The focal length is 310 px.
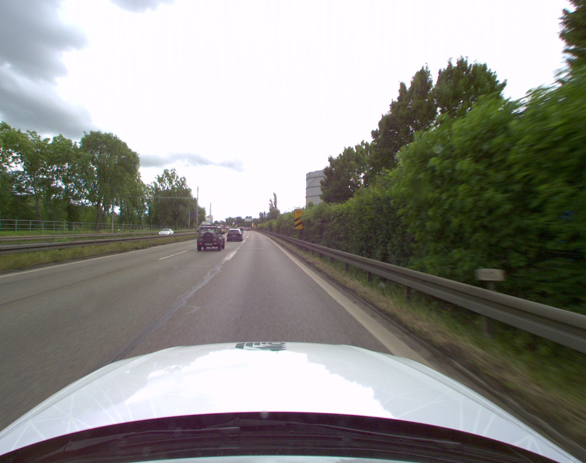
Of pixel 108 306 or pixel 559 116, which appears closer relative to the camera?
pixel 559 116

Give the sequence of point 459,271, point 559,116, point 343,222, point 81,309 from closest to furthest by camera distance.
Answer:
point 559,116, point 459,271, point 81,309, point 343,222

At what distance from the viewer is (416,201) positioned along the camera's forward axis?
6.00m

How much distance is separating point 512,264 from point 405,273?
158 cm

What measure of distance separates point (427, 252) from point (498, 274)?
144 centimetres

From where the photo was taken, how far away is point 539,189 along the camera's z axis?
138 inches

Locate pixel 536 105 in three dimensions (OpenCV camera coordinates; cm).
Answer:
(288, -151, 406)

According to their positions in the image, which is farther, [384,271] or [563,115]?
[384,271]

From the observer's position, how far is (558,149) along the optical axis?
379cm

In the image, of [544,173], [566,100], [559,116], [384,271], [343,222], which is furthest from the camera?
[343,222]

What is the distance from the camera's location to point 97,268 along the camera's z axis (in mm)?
11183

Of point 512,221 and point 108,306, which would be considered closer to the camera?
point 512,221

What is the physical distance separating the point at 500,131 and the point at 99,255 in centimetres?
1771

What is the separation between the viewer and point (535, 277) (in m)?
4.14

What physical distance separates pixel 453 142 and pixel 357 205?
5.68m

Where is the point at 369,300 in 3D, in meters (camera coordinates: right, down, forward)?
(1.44, 1.33, 6.25)

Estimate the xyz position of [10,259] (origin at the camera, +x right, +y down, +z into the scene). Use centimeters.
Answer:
(-1029, 103, 997)

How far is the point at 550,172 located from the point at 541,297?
1495 mm

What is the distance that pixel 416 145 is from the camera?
6193mm

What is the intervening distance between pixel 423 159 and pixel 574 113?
8.78ft

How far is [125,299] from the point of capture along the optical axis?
6316mm

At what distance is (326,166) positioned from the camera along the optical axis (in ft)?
104

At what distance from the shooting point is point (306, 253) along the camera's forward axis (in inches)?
653
